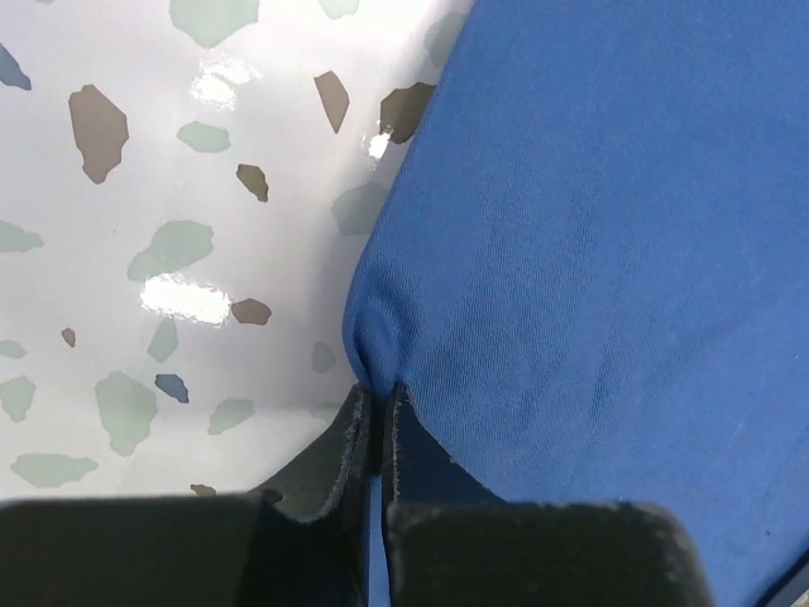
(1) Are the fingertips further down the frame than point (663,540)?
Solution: no
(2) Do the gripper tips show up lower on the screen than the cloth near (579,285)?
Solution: yes
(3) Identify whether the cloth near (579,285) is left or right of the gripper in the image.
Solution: right
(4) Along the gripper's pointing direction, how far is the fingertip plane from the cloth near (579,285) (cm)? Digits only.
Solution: 2.1
